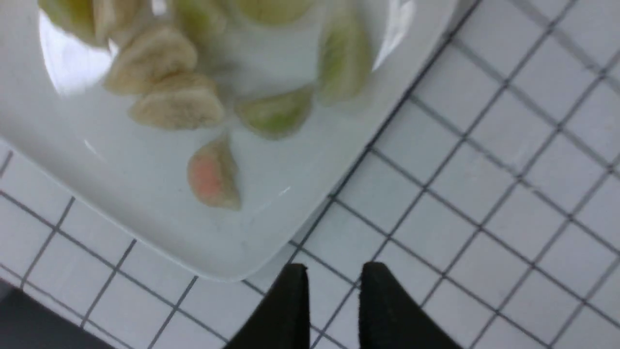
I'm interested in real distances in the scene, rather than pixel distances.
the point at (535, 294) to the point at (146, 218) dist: 267 mm
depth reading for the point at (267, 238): 288 mm
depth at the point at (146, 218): 286 mm
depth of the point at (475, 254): 298 mm
